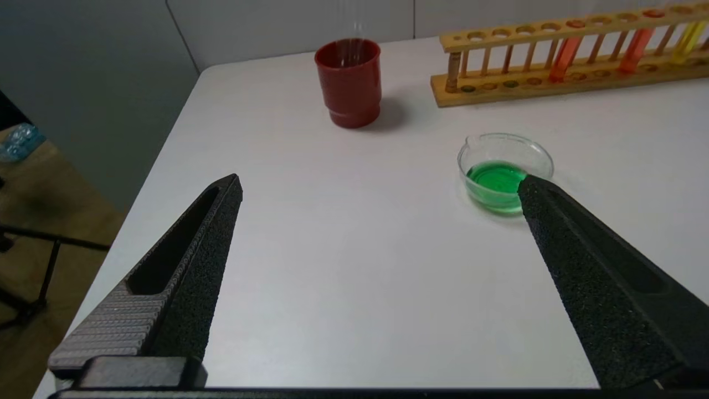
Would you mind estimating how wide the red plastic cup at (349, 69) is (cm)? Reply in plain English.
The red plastic cup at (349, 69) is approximately 7.4 cm in width.
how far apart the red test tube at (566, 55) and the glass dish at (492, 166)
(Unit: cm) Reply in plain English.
The direct distance between the red test tube at (566, 55) and the glass dish at (492, 166) works out to 20.1 cm.
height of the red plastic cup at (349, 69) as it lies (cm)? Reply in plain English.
The red plastic cup at (349, 69) rises 8.7 cm from the table.
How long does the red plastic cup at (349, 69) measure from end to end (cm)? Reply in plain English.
The span of the red plastic cup at (349, 69) along its longest direction is 11.4 cm.
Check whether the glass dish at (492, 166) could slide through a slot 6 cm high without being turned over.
Yep
